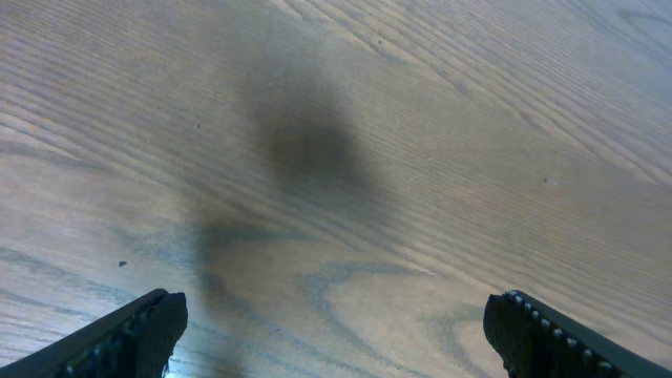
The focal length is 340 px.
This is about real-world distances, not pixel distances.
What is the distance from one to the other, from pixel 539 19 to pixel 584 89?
3.89 inches

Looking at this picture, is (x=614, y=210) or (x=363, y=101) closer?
(x=363, y=101)

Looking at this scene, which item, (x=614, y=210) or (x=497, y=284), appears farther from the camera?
(x=614, y=210)

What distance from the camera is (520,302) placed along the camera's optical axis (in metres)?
0.088

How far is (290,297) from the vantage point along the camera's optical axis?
0.784 ft

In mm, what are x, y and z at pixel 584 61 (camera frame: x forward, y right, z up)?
(408, 297, 155)

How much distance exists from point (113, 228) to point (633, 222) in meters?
0.487

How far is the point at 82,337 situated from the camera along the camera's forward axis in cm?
6.7

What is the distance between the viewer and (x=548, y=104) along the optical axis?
1.213 ft

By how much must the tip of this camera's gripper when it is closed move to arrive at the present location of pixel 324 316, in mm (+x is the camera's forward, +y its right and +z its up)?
(147, -9, -57)

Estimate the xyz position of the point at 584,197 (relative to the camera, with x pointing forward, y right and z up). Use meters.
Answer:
(0.352, 0.256, -0.009)

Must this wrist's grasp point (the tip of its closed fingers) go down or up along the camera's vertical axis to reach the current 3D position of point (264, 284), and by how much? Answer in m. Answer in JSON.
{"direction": "down", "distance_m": 0.032}

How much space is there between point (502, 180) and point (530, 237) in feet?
0.195

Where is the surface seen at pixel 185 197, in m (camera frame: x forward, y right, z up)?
(0.234, -0.105, -0.006)

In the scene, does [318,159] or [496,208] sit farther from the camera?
[496,208]

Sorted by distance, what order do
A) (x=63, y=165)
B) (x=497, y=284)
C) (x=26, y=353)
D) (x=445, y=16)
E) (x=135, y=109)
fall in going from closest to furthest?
(x=26, y=353)
(x=63, y=165)
(x=135, y=109)
(x=497, y=284)
(x=445, y=16)

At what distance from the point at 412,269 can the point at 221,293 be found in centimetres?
14.4

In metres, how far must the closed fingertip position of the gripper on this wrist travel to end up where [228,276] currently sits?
0.156

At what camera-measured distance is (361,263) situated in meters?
0.261

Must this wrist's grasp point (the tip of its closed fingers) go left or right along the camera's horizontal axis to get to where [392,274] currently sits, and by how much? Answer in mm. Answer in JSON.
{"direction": "right", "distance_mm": 43}

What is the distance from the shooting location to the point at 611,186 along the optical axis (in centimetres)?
36.8

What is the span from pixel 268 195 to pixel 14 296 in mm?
157

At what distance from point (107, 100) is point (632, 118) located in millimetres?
546

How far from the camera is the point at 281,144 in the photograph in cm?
26.5

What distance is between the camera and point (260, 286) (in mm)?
235

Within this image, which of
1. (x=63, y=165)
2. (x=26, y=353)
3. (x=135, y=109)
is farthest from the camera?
(x=135, y=109)

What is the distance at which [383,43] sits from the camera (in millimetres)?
320
